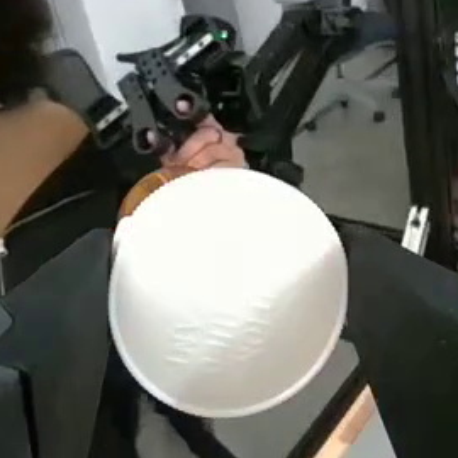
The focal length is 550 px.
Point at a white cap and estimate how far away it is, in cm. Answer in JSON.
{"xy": [228, 285], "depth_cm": 10.2}
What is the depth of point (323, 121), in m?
3.074
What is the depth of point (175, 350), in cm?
10.1
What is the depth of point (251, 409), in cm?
10.2
